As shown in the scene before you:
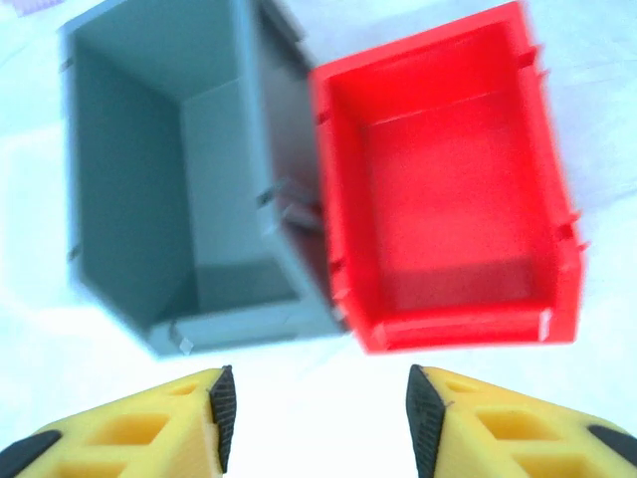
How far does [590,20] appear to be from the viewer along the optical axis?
0.841 ft

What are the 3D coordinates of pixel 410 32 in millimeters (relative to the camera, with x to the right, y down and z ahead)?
(75, -162, 303)

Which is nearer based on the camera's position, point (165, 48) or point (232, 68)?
point (165, 48)

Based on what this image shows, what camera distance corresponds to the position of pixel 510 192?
10.21 inches

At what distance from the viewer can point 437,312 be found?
242 mm

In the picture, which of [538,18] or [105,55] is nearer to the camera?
[538,18]

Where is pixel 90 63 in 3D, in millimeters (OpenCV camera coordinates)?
(-166, -131, 287)

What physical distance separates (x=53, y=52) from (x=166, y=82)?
9.72 inches

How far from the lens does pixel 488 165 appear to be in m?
0.27

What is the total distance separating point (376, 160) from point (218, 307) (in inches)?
7.06

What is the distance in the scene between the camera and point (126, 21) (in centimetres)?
27.4

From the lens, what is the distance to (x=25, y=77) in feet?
1.61

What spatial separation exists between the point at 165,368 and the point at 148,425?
31.5 centimetres

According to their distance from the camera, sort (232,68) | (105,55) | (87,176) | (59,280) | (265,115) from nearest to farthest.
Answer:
(265,115)
(87,176)
(105,55)
(232,68)
(59,280)

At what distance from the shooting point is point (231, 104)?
0.36 meters

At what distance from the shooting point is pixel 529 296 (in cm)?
24.8

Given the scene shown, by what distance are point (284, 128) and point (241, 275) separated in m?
0.14

